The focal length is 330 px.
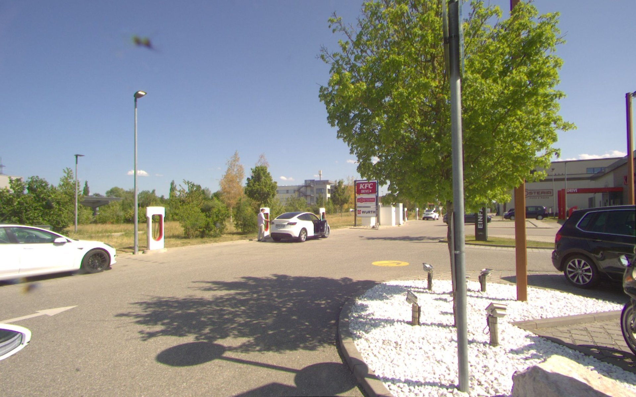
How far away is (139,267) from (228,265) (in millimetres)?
2745

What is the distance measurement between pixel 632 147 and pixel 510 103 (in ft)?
48.5

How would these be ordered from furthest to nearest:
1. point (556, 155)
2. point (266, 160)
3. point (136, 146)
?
point (266, 160) → point (136, 146) → point (556, 155)

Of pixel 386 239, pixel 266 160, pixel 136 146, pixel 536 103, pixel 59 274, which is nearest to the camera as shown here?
pixel 536 103

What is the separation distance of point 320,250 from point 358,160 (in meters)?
9.14

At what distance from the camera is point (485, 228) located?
47.4ft

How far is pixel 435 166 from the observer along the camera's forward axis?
3156 millimetres

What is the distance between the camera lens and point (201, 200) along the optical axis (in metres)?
44.0

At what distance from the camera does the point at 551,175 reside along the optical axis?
11.2ft

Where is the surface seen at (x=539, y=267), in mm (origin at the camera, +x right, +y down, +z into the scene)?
(5829, 1598, 8590)

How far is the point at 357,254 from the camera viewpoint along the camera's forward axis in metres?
11.6

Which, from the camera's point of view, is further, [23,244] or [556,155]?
[23,244]

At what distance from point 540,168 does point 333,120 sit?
2.27 m

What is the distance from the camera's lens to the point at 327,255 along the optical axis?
37.9 feet

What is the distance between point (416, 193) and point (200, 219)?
53.3 ft

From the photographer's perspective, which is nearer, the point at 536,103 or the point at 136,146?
the point at 536,103

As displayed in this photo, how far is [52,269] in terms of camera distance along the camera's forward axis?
27.4 ft

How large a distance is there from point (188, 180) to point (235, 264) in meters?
36.0

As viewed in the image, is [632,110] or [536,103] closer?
[536,103]

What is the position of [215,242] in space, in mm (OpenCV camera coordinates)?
(-5207, 1868, 16511)

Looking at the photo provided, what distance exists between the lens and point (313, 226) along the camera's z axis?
746 inches

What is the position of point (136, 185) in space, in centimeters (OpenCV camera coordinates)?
(-715, -73, 1278)

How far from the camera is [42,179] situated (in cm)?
1241
